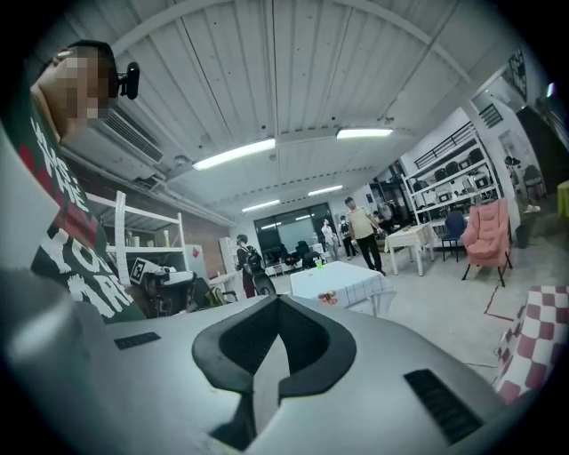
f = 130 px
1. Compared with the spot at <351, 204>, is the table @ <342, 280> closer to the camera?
yes
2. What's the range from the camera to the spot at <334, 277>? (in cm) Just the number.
99.3
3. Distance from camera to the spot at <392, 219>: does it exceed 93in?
yes
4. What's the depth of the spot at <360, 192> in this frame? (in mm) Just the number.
5648
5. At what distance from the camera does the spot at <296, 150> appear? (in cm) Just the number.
255.6
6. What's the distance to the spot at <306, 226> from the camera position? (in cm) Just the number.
504.3
